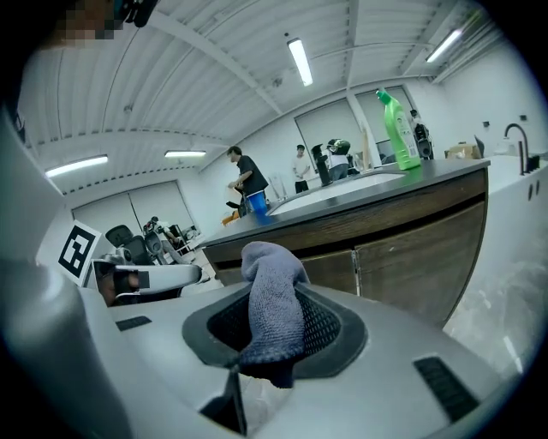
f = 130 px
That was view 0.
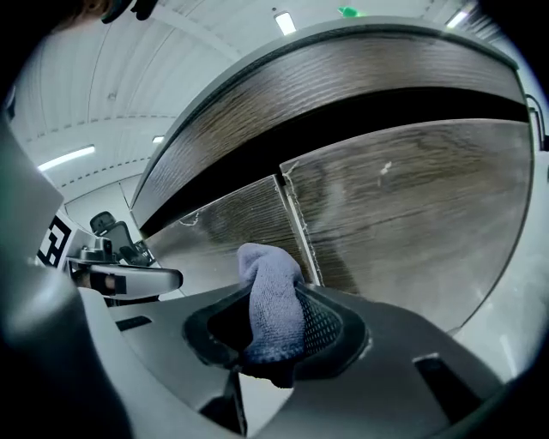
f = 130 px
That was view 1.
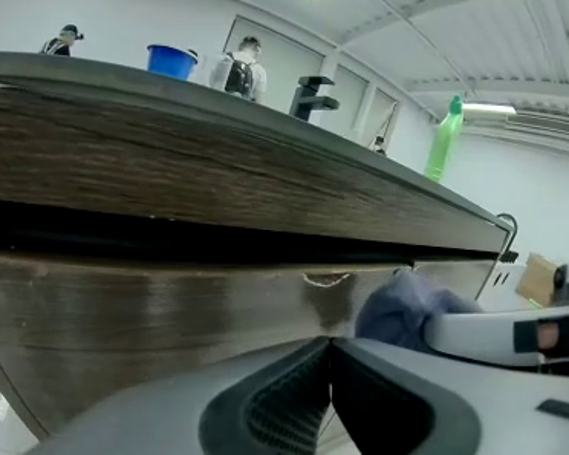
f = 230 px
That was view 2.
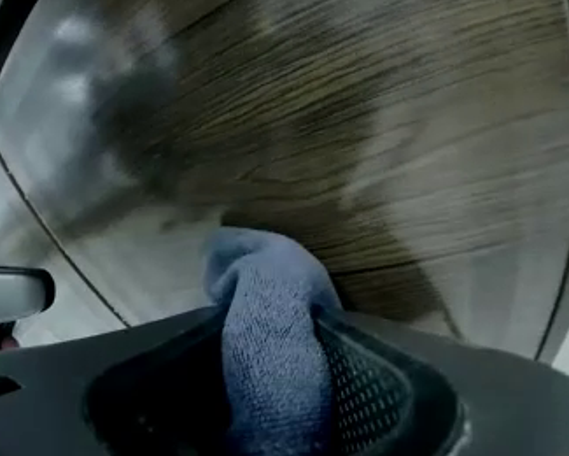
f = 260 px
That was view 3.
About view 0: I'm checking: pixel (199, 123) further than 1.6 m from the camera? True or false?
True.
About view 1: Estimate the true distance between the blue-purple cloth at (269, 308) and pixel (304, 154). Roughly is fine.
The 3D distance between the blue-purple cloth at (269, 308) and pixel (304, 154) comes to 0.1 m.
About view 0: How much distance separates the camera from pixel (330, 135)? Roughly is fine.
From the lens, pixel (330, 135) is about 3.0 m away.
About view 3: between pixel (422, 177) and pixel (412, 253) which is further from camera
From the camera's viewpoint, the farther of pixel (422, 177) and pixel (412, 253) is pixel (412, 253).
